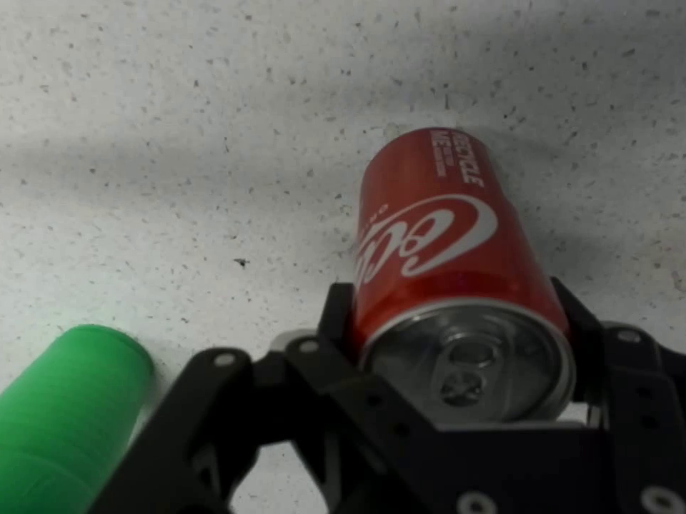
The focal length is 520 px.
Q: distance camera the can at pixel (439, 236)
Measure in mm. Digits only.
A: 134
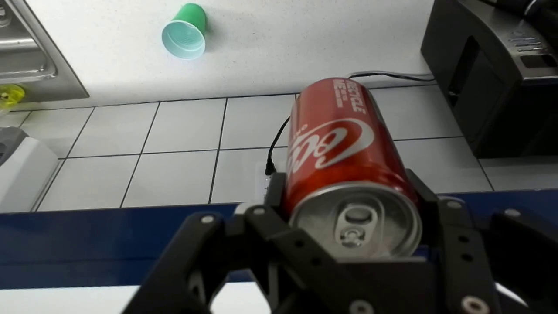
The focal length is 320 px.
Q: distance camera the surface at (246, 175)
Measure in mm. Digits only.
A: 747
